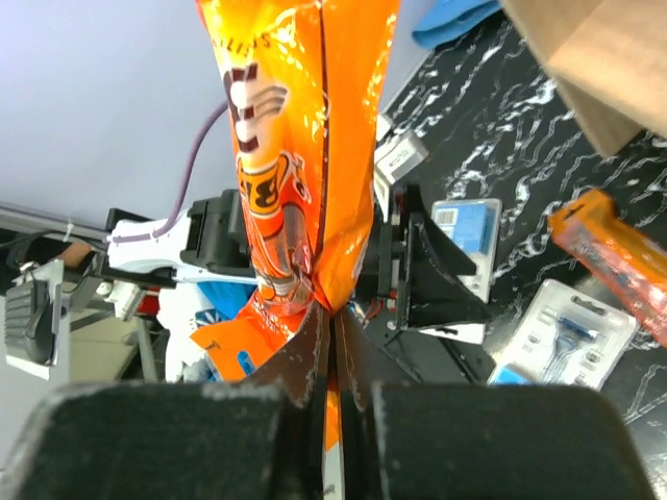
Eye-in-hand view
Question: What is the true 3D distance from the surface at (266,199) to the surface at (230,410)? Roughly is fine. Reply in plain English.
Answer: roughly 3 in

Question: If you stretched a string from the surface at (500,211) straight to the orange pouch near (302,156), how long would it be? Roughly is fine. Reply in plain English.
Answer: Best guess: 20 in.

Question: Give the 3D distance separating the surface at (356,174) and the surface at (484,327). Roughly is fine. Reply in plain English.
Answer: That's roughly 19 in.

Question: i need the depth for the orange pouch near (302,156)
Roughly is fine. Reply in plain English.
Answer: Maybe 4 in.

